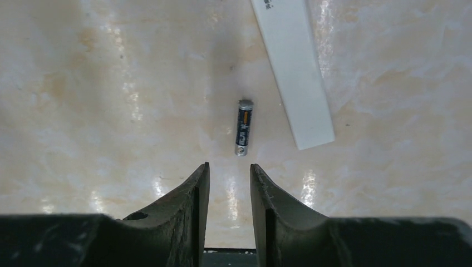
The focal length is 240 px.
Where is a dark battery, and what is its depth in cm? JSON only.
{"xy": [246, 105], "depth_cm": 16.6}
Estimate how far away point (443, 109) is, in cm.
16.5
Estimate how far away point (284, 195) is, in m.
0.096
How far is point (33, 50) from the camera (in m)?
0.163
